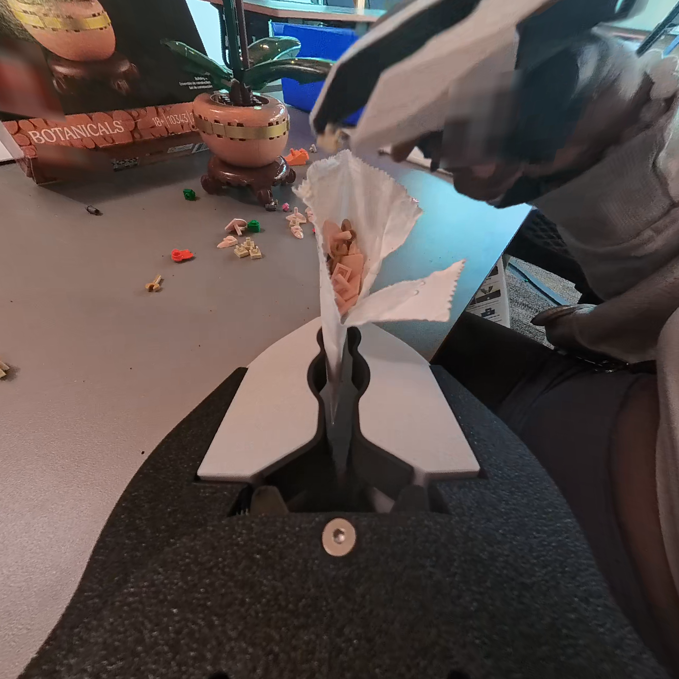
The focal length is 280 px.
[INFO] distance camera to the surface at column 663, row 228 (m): 0.19
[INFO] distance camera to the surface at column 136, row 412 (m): 0.14
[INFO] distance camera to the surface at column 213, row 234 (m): 0.24
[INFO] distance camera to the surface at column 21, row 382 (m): 0.14
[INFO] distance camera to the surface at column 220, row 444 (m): 0.07
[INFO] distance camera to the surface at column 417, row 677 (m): 0.04
